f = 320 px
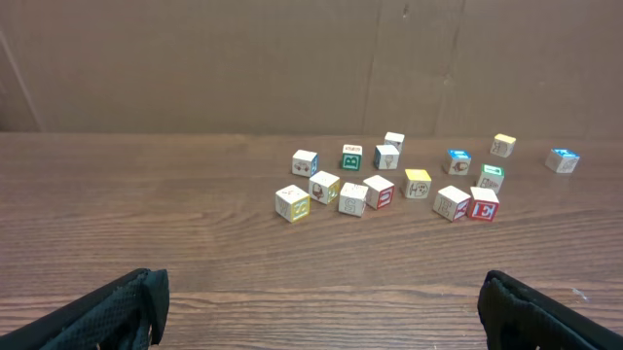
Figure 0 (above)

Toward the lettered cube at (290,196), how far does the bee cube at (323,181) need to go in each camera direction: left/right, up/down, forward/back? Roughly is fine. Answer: Left 4 centimeters, down 2 centimeters, back 3 centimeters.
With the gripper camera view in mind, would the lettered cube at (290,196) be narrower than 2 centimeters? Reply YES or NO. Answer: NO.
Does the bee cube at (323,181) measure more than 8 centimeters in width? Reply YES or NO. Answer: NO.
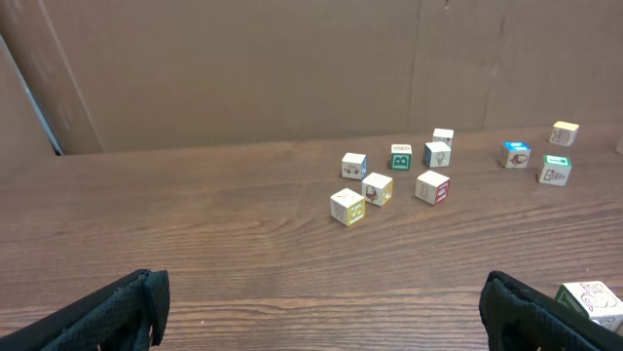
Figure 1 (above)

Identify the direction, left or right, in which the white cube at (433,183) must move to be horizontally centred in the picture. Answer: Left.
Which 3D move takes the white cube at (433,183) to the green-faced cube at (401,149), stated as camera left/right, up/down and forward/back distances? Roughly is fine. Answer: Left 2 centimeters, up 5 centimeters, forward 9 centimeters.
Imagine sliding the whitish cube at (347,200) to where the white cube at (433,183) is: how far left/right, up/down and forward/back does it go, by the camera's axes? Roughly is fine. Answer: Right 11 centimeters, up 2 centimeters, forward 2 centimeters.
